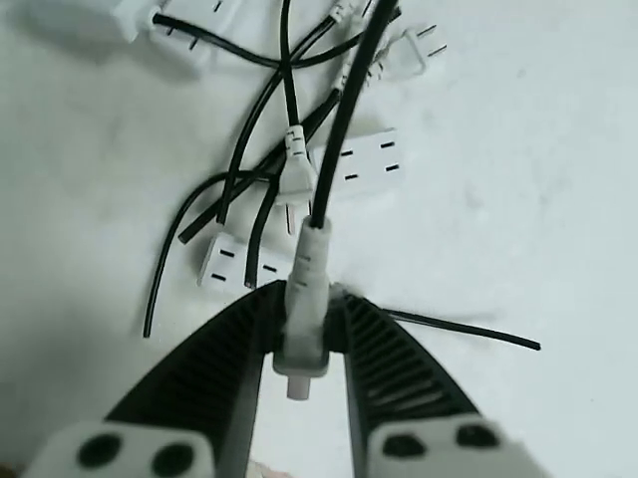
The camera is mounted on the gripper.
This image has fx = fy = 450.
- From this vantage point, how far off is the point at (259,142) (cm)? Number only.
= 23.9
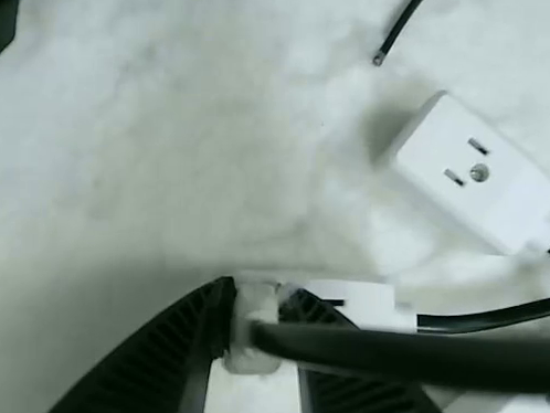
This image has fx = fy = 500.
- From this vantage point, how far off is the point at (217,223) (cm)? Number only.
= 16.4
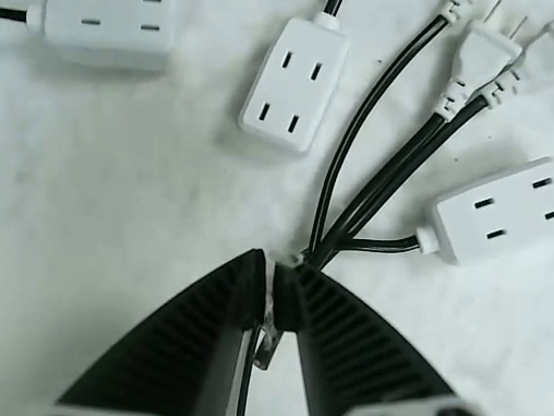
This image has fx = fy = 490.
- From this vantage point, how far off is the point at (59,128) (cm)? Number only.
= 21.2
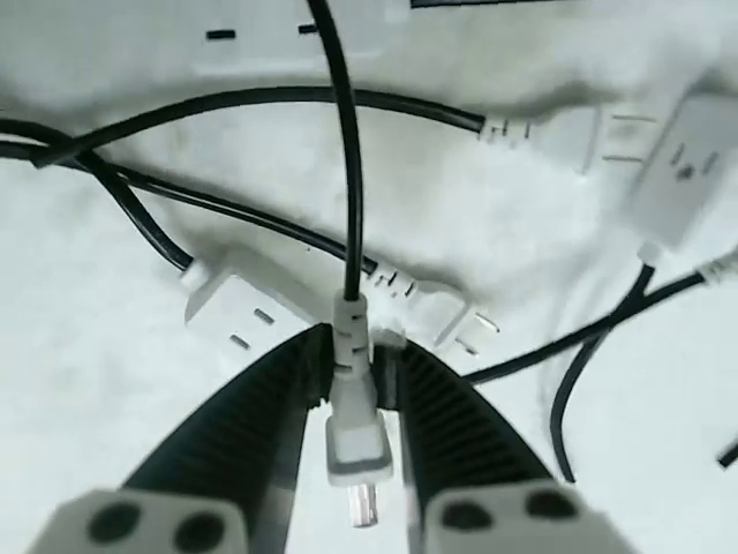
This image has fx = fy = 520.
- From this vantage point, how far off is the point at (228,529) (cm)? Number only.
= 7.1
